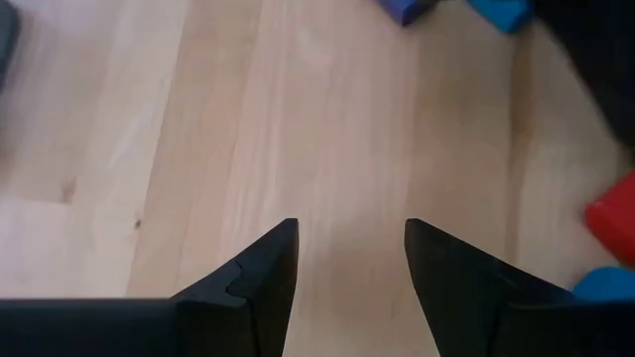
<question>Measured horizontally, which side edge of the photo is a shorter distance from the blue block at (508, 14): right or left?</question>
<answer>right</answer>
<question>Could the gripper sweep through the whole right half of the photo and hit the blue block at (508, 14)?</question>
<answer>yes</answer>
